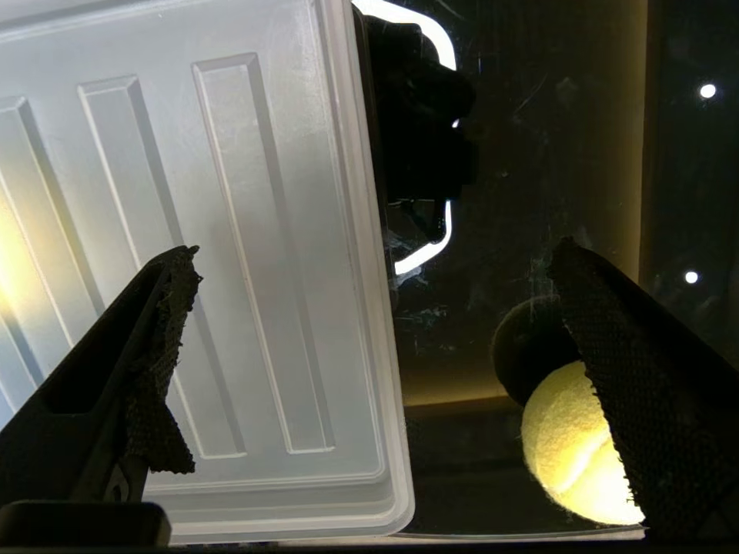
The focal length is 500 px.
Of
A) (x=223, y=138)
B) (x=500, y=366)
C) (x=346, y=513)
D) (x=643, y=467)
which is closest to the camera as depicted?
(x=643, y=467)

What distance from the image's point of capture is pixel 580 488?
0.191 meters

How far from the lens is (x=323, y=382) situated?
168 millimetres

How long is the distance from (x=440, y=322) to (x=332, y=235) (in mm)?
97

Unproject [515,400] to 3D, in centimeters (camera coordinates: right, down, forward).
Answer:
(7.0, 6.0, 24.5)

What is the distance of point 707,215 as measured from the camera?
0.676 ft

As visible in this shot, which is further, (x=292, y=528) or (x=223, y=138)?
(x=292, y=528)

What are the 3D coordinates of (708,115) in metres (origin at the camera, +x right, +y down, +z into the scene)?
(0.123, -0.059, 0.190)

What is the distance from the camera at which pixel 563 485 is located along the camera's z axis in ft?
0.640

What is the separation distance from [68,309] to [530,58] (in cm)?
18.3

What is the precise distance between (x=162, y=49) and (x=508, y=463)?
0.785 ft

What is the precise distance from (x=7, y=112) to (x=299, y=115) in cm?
8.4

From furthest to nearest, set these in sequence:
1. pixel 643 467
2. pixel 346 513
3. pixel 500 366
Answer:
1. pixel 500 366
2. pixel 346 513
3. pixel 643 467

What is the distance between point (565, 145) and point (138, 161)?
0.504 ft

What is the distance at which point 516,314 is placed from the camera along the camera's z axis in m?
0.227

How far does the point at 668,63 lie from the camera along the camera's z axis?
0.598ft

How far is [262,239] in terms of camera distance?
14.9 cm

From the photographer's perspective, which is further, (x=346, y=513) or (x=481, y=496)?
(x=481, y=496)

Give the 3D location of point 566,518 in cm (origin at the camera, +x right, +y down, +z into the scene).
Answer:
(10.4, 12.9, 27.2)

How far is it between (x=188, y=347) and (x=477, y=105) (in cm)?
13.7

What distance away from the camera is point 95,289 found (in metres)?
0.156

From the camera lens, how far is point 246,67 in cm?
13.0
